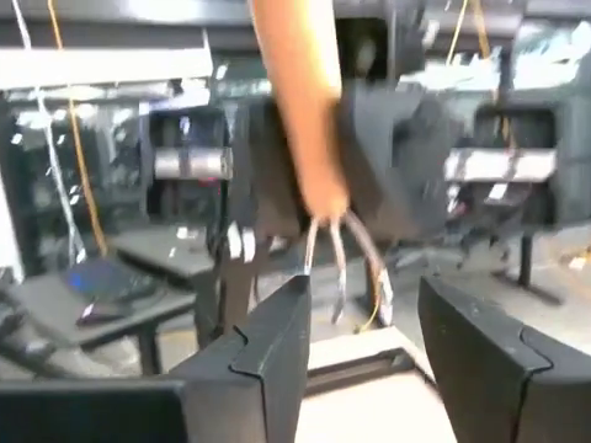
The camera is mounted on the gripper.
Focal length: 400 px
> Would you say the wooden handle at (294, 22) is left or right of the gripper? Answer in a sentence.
The lateral correction needed for the wooden handle at (294, 22) is to the left.
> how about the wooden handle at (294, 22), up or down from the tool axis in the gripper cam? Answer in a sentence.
In image space, the end effector points at the wooden handle at (294, 22) after moving up.
